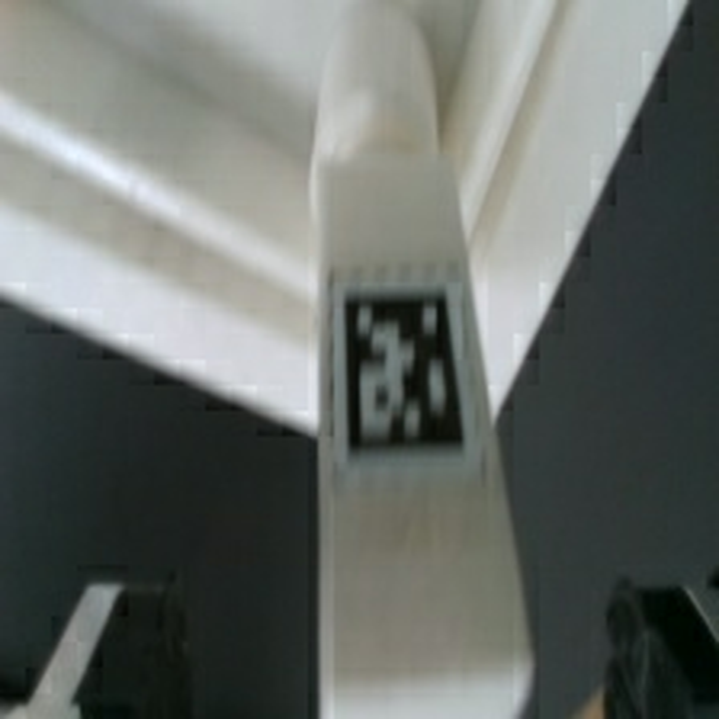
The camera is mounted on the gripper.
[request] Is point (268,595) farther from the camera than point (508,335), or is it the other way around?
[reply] point (268,595)
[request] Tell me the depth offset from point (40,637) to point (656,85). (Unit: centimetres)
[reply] about -18.1 cm
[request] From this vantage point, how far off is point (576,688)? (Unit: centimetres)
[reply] about 30.1 cm
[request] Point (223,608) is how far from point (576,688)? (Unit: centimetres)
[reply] about 20.8 cm
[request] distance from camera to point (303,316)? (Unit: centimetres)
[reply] about 15.3 cm
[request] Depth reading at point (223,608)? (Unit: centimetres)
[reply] about 28.9 cm
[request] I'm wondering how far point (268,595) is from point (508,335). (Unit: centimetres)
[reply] about 18.2 cm
